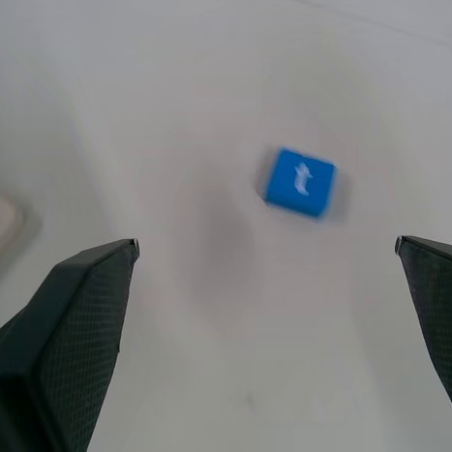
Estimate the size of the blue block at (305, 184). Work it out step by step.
Real size ≈ 3.1 cm
Opposite edges: (272, 174), (330, 192)
Size in the image = √((330 - 272)² + (192 - 174)²) = 61 px
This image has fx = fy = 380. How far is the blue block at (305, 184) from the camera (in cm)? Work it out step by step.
Distance = focal length · real size / size in the image = 380 · 3.1 / 61 = 19.3 cm
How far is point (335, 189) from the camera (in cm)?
20.6
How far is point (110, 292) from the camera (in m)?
0.084
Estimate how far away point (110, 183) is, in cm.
19.7
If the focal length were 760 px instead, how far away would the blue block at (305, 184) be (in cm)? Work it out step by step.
Distance = focal length · real size / size in the image = 760 · 3.1 / 61 = 38.6 cm
